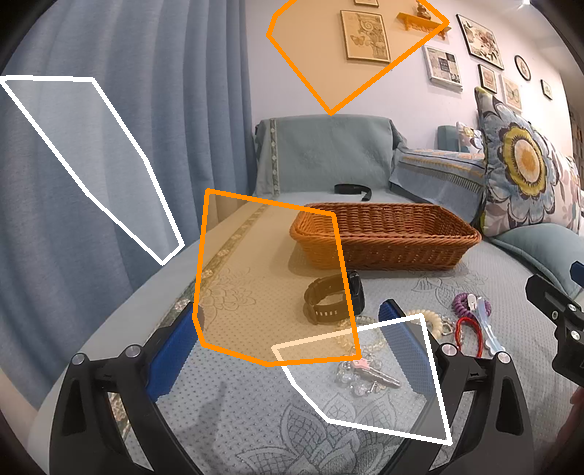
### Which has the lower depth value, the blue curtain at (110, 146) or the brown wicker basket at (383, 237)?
The brown wicker basket

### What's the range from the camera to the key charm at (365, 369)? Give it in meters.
0.148 m

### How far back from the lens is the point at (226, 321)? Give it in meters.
0.237 m

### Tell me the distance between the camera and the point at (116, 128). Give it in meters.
0.338 m

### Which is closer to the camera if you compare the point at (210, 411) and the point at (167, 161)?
The point at (210, 411)

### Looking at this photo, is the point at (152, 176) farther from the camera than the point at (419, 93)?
No

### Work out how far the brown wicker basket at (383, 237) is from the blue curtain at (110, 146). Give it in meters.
0.553 m

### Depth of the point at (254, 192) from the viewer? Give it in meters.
1.207 m

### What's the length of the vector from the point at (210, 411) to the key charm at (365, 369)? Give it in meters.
0.127 m

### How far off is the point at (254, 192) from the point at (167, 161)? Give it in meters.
0.672 m

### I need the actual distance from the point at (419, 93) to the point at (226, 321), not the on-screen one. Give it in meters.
1.686 m

